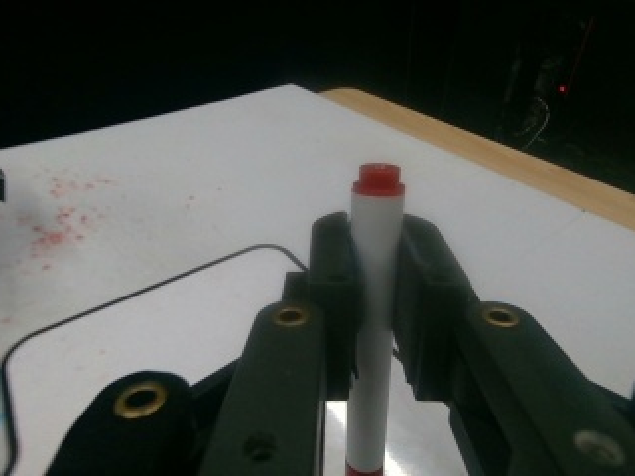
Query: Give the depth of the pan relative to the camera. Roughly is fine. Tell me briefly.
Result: I'd need a view that shows the pan, and this one doesn't.
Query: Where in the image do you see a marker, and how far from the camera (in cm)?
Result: x=372, y=298, 10 cm
